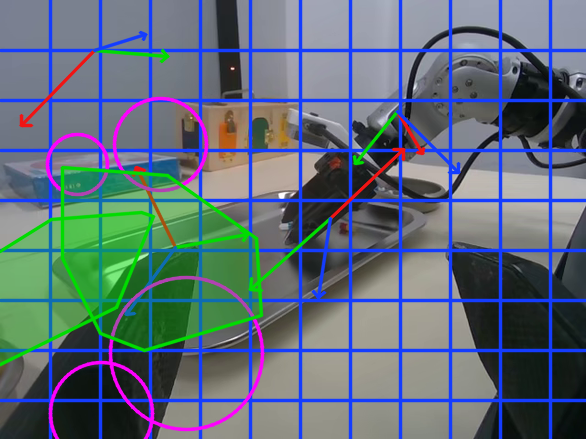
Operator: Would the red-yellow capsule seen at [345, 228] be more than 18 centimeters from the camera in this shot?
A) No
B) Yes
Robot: B
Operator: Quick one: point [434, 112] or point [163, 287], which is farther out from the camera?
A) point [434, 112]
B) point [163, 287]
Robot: A
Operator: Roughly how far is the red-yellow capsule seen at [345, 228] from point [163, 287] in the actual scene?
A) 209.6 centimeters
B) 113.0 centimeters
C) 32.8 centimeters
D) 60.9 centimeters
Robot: C
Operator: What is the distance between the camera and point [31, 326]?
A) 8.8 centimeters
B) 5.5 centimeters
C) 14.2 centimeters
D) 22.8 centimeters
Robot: D
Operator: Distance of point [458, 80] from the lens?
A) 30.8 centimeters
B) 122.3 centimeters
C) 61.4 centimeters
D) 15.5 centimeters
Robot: A
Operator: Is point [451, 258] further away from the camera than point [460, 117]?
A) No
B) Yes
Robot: A
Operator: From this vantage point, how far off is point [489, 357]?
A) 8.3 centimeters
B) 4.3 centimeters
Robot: A
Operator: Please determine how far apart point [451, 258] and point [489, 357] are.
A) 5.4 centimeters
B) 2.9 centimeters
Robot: B
